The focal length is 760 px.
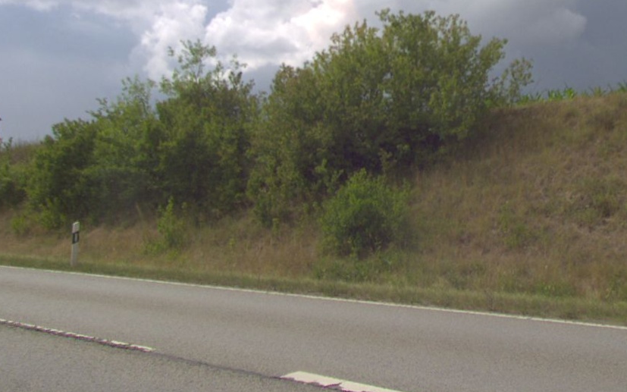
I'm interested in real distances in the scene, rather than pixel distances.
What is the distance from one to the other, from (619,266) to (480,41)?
8480 millimetres

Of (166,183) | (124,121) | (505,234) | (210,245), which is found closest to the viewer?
(505,234)

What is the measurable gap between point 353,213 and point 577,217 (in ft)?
15.0

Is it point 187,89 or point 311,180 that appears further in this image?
point 187,89

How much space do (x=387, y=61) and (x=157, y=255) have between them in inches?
305

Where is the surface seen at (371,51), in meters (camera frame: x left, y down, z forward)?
(-1.54, -3.64, 19.58)

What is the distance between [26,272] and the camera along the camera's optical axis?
1627 centimetres

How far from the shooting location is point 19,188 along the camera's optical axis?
29.2 metres

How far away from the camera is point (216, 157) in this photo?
21.6 m

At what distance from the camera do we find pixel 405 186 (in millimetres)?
17440

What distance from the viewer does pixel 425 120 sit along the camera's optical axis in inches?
710

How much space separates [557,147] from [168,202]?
37.1ft

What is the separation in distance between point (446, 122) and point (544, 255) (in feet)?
17.8

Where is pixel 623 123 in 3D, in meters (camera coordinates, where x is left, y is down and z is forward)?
(-6.65, -1.50, 15.89)

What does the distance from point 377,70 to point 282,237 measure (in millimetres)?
5190

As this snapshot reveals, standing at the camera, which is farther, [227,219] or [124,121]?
[124,121]

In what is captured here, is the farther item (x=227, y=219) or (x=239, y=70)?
(x=239, y=70)

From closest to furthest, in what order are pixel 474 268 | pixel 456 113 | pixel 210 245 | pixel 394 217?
1. pixel 474 268
2. pixel 394 217
3. pixel 456 113
4. pixel 210 245

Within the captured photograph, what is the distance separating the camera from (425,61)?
1915 cm

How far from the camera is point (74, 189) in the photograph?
25025 mm

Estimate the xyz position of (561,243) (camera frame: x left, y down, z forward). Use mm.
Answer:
(-4362, 818, 13112)

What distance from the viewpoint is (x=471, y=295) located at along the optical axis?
35.0ft

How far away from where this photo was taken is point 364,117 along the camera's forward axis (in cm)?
1849
